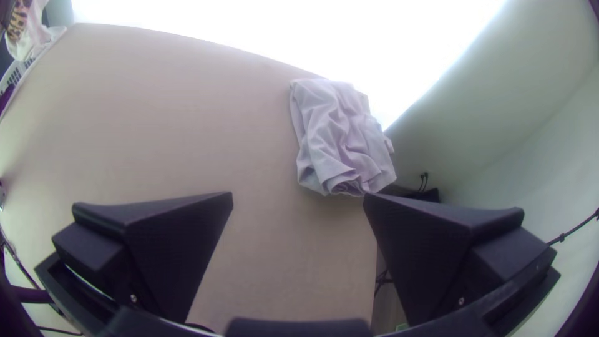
What is the direct line distance between the spot at (276, 211) and the spot at (155, 158) in millimeters? Leave out the unit. 238
What is the direct line distance between the spot at (336, 58) and the spot at (481, 166) in millimeters? Leave out the unit. 1248
What is the direct line distance between the spot at (439, 212) and the spot at (236, 135) in millimeters? Leave out the unit. 386
Find the distance between the spot at (396, 50) and the camera. Measure in millimeters. Leave out the unit. 665
depth of the spot at (481, 166)
Measure in millimeters. Leave out the unit. 1075
